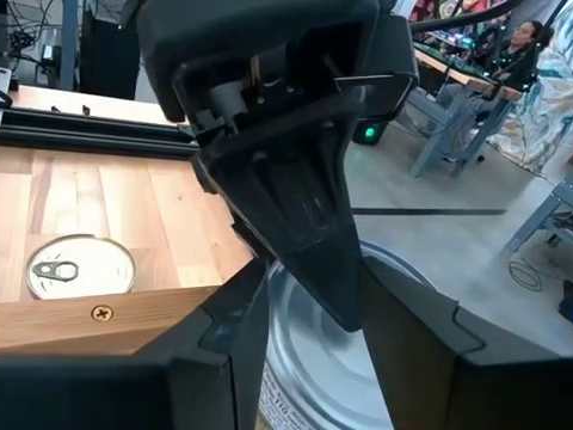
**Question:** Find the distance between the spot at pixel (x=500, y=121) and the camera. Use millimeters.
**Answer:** around 3326 millimeters

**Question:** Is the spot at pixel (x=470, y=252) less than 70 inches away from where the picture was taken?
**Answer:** no

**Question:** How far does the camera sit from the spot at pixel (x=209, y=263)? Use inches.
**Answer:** around 17.7 inches

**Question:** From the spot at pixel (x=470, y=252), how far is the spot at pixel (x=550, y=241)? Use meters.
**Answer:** around 0.910 meters

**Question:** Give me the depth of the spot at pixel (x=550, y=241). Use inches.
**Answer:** around 120.1 inches

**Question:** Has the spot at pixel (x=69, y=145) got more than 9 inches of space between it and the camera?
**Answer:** yes

